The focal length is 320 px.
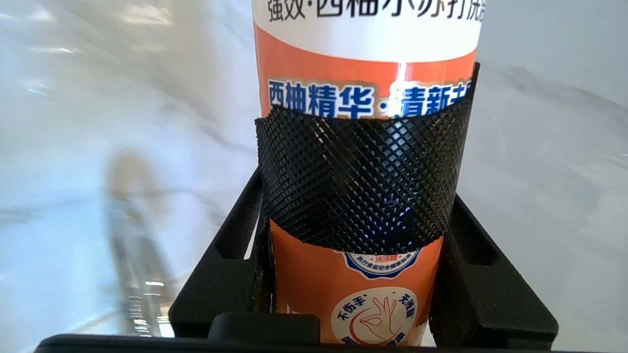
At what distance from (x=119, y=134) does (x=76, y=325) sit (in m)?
0.29

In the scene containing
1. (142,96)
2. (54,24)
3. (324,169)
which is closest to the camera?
(324,169)

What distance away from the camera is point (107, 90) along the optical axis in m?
0.32

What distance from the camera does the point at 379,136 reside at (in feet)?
0.23

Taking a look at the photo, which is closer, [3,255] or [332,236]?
[332,236]

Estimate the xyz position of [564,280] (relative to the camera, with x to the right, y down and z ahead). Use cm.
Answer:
(30.1, 12.0, 37.5)

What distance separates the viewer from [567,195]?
34.7 cm

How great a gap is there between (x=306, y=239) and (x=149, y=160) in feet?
1.21

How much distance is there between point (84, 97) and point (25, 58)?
52 millimetres

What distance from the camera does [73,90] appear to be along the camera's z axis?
303 mm

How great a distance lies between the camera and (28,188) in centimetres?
31.5

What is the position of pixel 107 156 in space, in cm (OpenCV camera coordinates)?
(-23.2, -2.7, 35.6)

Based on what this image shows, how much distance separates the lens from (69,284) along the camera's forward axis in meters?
0.40

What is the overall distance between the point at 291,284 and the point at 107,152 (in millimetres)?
348

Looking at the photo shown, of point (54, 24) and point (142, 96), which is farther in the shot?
point (142, 96)

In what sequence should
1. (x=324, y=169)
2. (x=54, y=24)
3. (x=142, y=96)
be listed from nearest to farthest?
(x=324, y=169), (x=54, y=24), (x=142, y=96)

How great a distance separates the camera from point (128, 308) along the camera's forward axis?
483 millimetres

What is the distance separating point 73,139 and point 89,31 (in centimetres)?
10.9

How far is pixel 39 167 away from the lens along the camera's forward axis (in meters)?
0.31

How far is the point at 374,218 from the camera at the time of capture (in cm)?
7.9

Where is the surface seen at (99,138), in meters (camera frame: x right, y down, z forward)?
(-0.232, -0.046, 0.340)

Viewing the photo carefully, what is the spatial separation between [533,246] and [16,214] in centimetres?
58.1

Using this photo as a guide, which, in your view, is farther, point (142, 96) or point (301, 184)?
point (142, 96)
